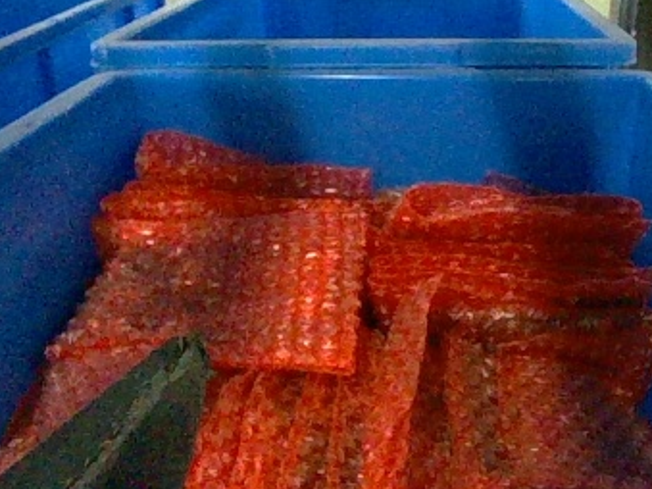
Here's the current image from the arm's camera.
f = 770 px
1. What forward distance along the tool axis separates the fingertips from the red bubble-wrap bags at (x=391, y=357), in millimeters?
170
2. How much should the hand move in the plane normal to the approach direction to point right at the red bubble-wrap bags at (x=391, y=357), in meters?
0.03 left, 0.16 down
